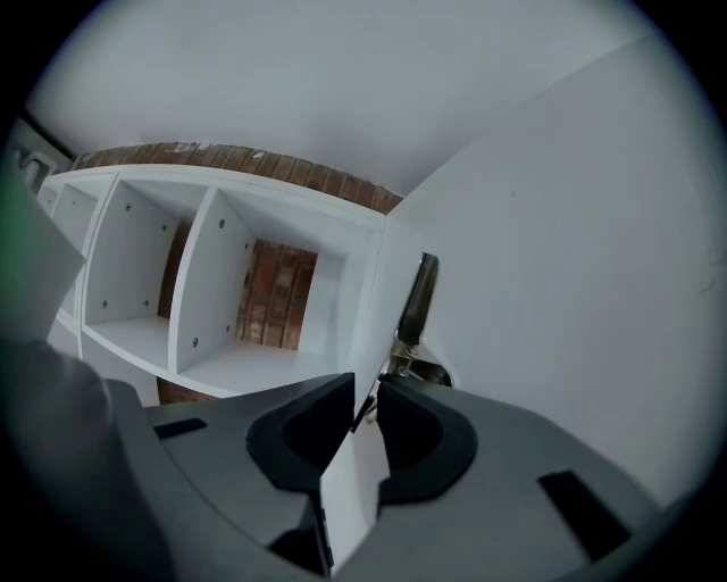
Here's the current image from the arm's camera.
Please verify whether the lens is less than 6 centimetres from the spot at (467, 355).
no
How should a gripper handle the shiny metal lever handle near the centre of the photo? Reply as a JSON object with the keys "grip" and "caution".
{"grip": "close the jaws gently around the long lever part", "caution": "its smooth, shiny surface may be slippery, and it is attached at its base, so don't yank it"}
Checking: how far is the spot at (370, 343) from the spot @ (417, 299), in cm? Tell me briefly.
I'd say 9.8 centimetres.
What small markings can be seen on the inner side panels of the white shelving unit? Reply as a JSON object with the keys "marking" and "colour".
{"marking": "small round dots that look like screw or fitting heads", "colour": "dark grey"}
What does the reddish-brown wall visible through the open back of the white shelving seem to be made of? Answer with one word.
Brick
